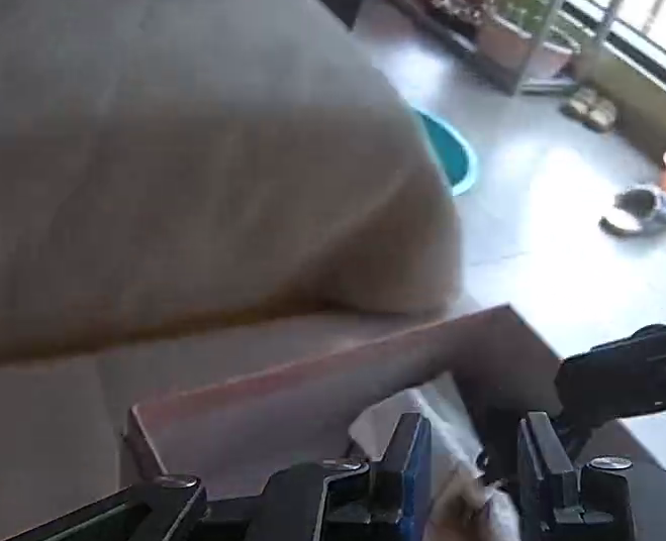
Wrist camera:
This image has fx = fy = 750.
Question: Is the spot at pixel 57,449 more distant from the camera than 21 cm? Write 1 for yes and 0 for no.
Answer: 1

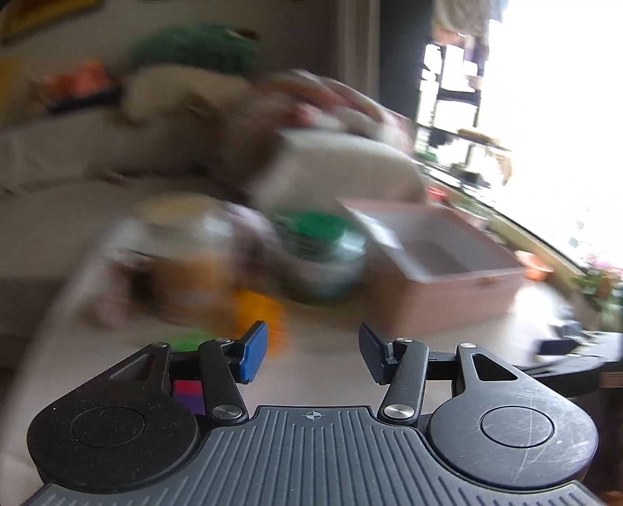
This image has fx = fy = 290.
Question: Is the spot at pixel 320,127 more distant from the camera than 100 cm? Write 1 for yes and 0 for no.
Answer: 0

